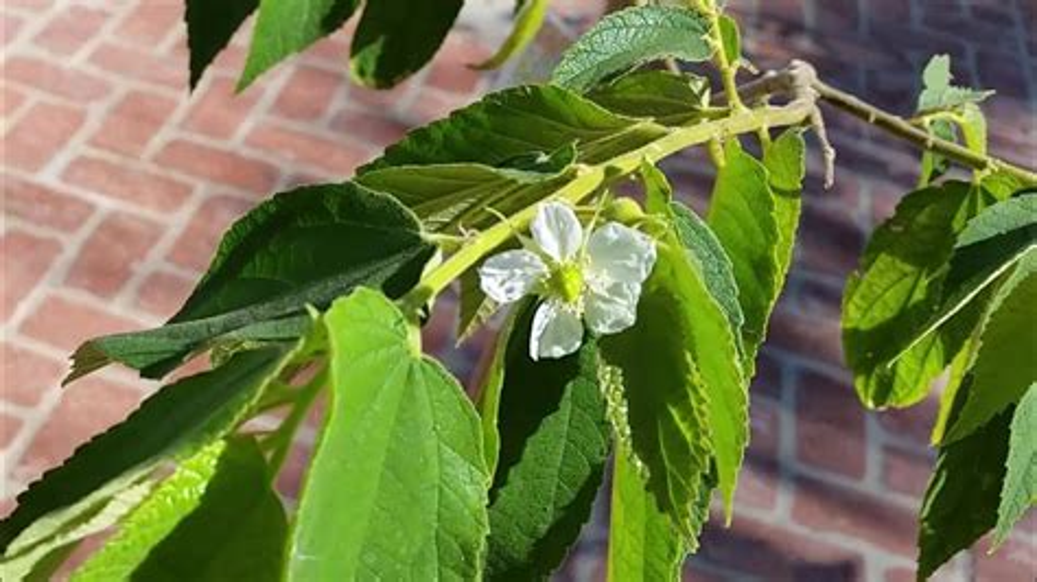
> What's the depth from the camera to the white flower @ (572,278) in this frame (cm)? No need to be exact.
32 centimetres.
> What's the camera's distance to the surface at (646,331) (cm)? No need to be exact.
31 centimetres.
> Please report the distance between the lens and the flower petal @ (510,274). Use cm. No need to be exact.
32 centimetres.
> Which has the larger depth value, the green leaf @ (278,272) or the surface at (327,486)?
The green leaf @ (278,272).
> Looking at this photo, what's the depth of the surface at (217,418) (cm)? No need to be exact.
26 centimetres.
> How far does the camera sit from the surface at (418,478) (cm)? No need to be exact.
28 centimetres.
